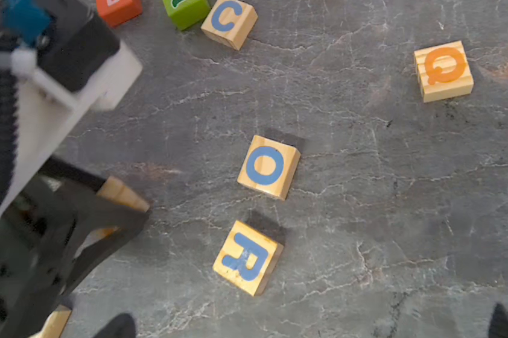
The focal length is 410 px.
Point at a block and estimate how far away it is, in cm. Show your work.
Position in the image: (245, 262)
Endpoints: (223, 245), (271, 272)
Span in the image = √((271 - 223)² + (272 - 245)²) = 55 px
Real span ≈ 3.2 cm
Distance from the camera = focal length × real span / span in the image = 410 × 3.2 / 55 = 23.9 cm
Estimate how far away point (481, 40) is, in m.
0.270
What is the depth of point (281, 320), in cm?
23.1
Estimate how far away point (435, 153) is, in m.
0.249
